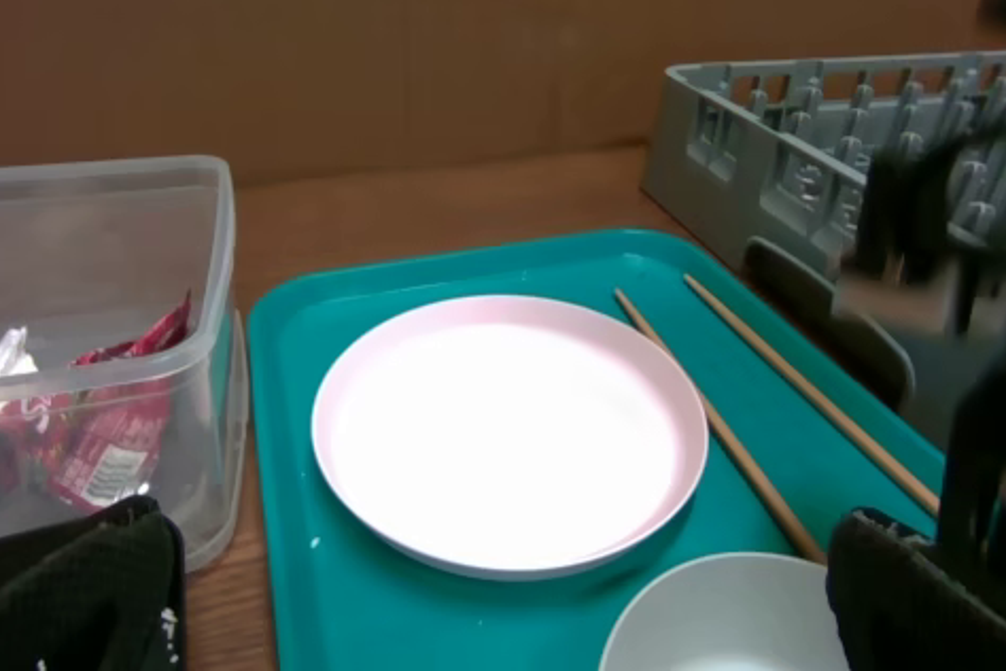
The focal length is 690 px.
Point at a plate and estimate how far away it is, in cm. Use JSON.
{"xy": [512, 434], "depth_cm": 33.9}
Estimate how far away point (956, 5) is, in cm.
72.6
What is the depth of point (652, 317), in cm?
43.7
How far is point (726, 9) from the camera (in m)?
0.646
